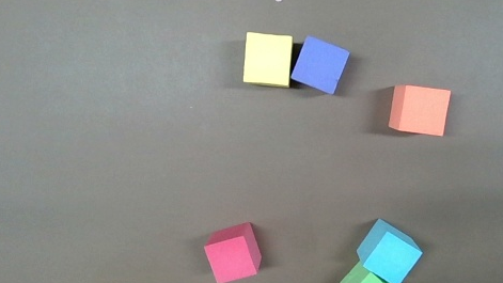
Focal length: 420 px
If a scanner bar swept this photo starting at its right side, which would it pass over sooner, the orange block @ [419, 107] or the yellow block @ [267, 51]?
the orange block
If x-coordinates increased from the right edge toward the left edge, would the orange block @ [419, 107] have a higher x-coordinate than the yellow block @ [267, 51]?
no
